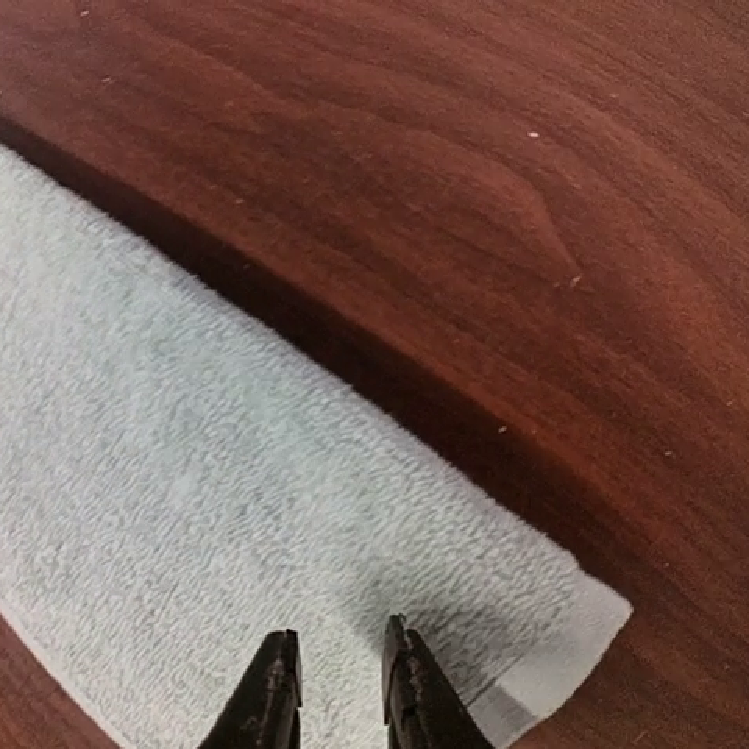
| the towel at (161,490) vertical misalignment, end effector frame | 0.9 centimeters up |
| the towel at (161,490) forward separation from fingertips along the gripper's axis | 4.1 centimeters |
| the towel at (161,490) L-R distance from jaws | 4.5 centimeters left |
